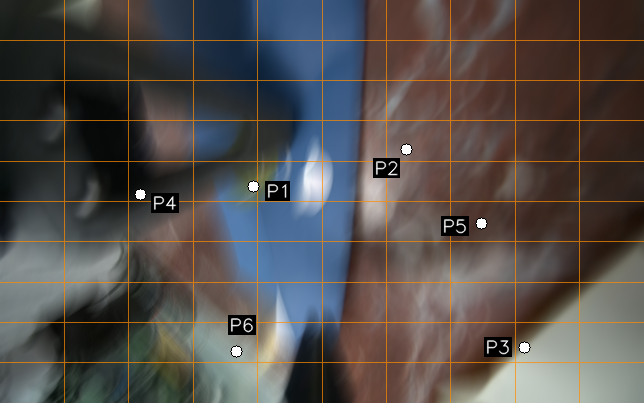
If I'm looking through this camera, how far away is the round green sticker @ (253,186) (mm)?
I'd estimate 113 mm.
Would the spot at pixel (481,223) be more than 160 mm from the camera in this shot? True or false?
false
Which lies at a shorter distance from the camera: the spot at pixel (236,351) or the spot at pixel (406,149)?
That's the spot at pixel (406,149).
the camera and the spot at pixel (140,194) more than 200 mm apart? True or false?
false
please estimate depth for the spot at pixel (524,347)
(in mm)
Its depth is about 77 mm.
